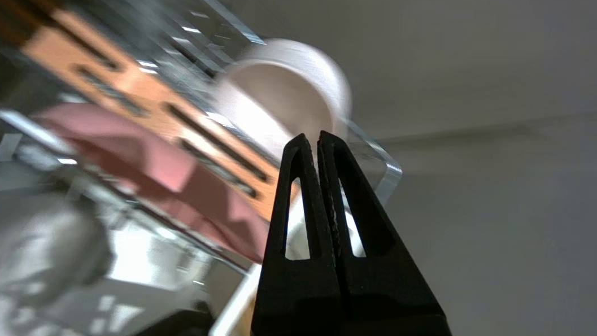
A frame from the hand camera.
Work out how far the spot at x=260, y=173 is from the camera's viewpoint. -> 0.333 m
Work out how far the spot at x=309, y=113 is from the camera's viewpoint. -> 0.354 m
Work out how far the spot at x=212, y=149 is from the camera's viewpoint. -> 0.319 m
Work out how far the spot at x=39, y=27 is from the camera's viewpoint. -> 0.278 m
